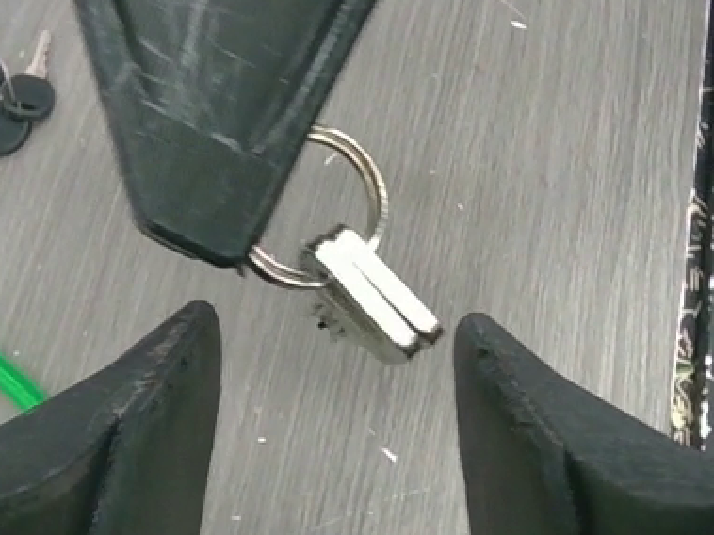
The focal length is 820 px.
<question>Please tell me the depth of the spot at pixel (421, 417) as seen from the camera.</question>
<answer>36.4 cm.</answer>
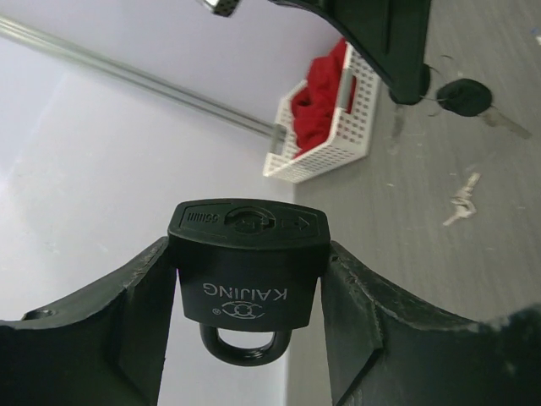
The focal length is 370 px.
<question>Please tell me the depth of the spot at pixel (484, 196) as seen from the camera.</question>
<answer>42.1 cm.</answer>
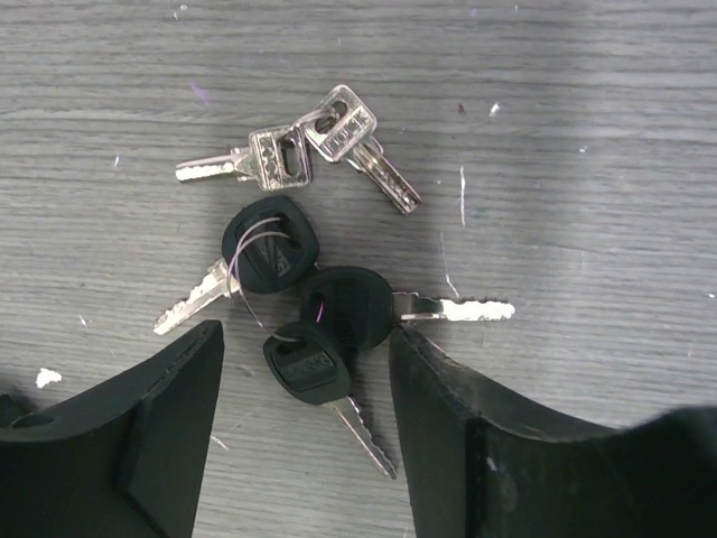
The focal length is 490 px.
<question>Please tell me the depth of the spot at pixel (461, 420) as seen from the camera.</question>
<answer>7.9 cm.</answer>
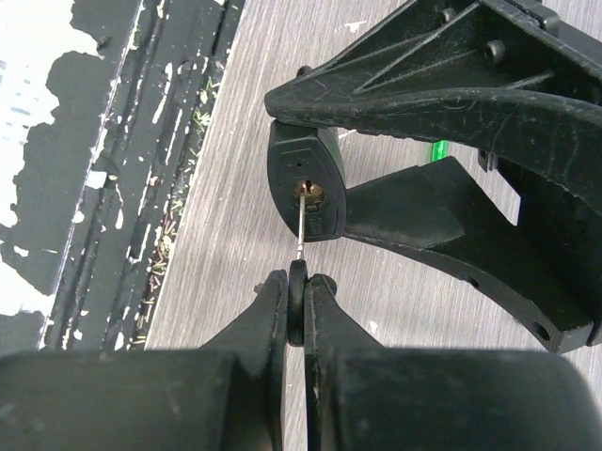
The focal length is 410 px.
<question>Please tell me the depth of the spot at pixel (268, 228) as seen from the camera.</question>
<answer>34.5 cm.</answer>
